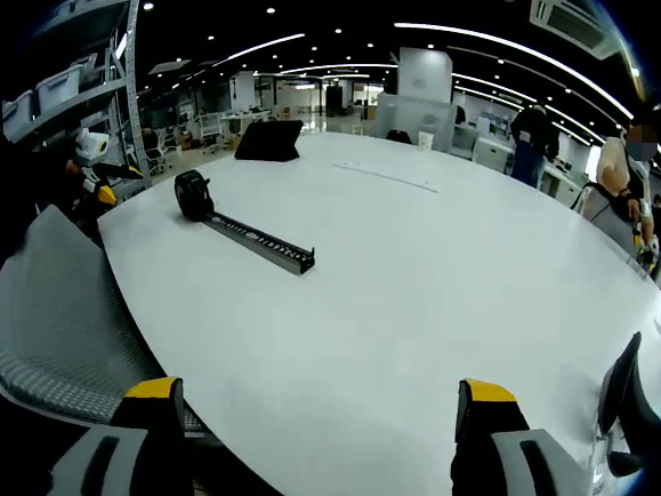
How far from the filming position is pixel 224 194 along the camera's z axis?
453mm

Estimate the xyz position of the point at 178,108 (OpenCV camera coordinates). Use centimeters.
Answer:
(-329.7, -318.0, 393.8)

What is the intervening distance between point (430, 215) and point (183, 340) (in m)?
0.40

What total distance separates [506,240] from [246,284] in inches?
16.33

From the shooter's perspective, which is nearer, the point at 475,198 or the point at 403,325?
the point at 403,325

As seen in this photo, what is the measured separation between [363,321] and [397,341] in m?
0.04

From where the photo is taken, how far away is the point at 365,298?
24.4 centimetres

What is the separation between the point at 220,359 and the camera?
0.590 feet

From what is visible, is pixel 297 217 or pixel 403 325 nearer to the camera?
pixel 403 325

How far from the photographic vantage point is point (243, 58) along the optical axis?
3851 mm

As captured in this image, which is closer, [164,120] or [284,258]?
[284,258]

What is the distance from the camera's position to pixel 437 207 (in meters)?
0.42

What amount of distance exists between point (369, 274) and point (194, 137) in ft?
16.50

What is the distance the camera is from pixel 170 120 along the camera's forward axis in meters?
3.94

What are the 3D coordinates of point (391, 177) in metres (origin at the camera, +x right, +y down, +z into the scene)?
(0.139, -0.162, 0.530)

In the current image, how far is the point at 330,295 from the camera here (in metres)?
0.25

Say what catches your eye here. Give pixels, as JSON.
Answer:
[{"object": "mesh chair", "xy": [57, 316]}]

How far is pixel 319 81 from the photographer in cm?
471.1
